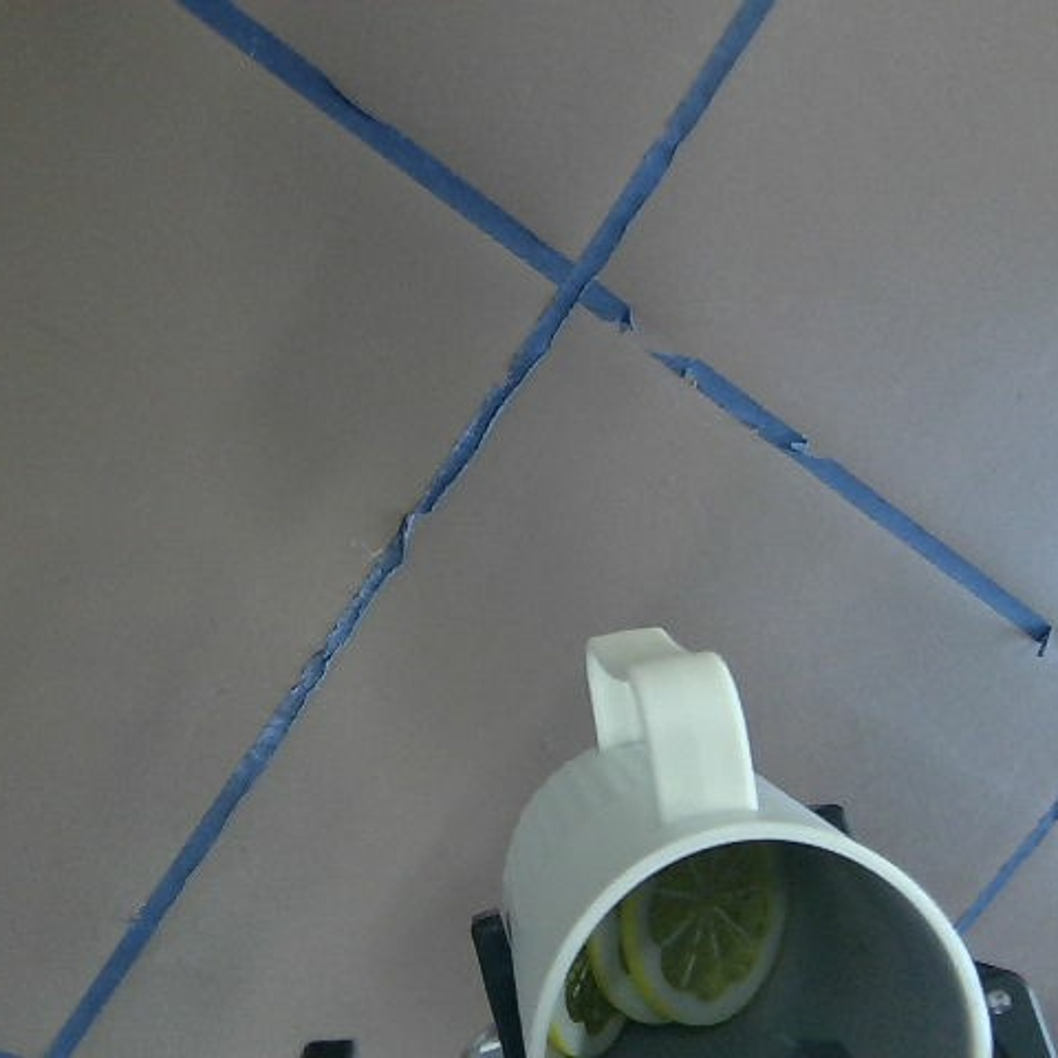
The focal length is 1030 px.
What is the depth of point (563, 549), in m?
0.418
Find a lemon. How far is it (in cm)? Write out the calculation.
Pixel: (702, 924)
Edges: (627, 957), (783, 918)
Span in the image = sqrt((783 - 627)**2 + (957 - 918)**2) = 161 px
True span ~ 3.6 cm
Depth = focal length * true span / span in the image = 1030 * 3.6 / 161 = 23.0 cm
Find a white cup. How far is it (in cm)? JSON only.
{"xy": [902, 968], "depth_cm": 20.8}
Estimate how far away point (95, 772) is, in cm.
39.7
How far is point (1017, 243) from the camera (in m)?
0.426
